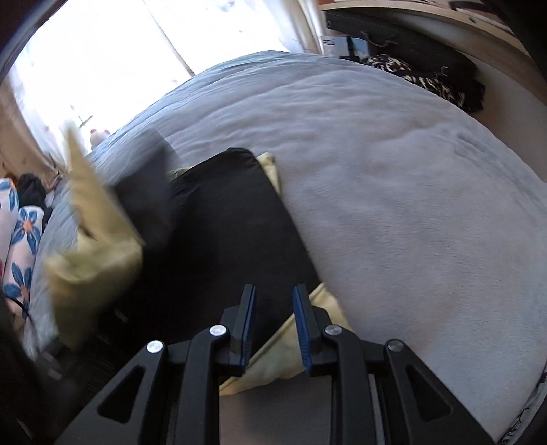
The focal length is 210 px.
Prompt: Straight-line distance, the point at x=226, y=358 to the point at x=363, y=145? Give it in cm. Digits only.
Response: 27.2

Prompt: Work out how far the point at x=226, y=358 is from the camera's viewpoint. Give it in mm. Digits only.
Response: 67

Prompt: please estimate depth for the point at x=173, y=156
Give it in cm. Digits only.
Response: 36.0

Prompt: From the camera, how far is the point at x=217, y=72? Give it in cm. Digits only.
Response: 68.9

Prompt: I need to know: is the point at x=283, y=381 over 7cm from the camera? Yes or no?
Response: Yes

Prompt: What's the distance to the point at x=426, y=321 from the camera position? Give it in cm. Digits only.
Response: 11.5

